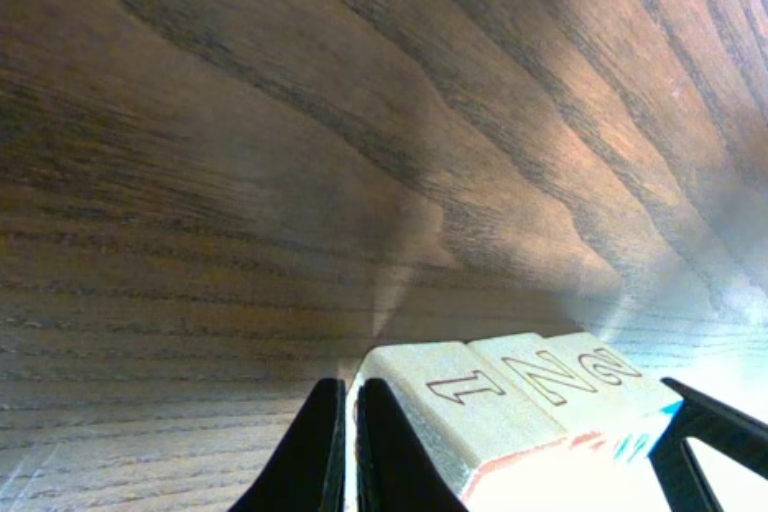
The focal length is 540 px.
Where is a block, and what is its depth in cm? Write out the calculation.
Position in the image: (481, 423)
Opposite edges: (395, 346), (523, 474)
Apparent span = √((523 − 395)² + (474 − 346)²) = 181 px
Actual span ≈ 3.2 cm
Distance = focal length × actual span ÷ apparent span = 540 × 3.2 ÷ 181 = 9.5 cm
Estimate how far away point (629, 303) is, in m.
0.173
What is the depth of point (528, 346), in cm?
13.4
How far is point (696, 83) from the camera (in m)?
0.132
